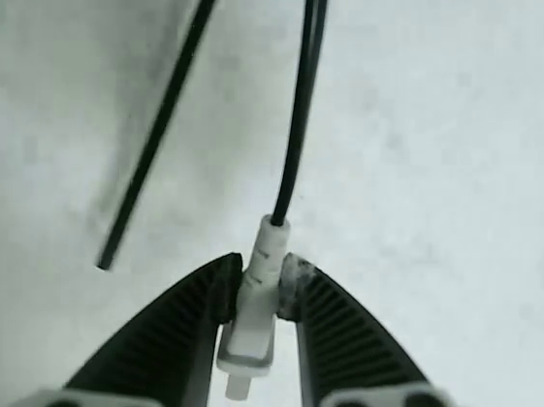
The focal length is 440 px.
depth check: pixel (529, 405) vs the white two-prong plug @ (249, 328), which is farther Pixel (529, 405).
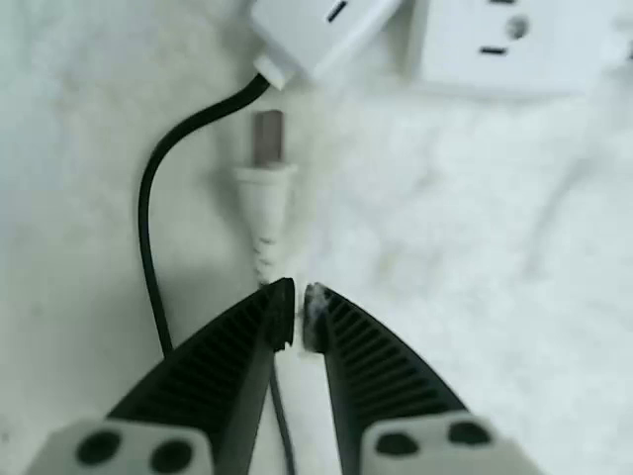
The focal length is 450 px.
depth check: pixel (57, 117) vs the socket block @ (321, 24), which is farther Pixel (57, 117).
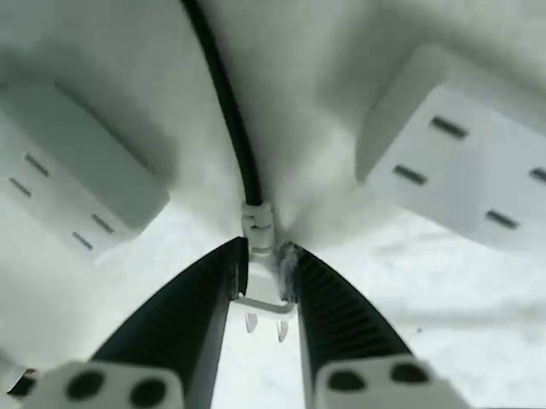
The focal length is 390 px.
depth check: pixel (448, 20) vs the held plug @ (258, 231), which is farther The held plug @ (258, 231).
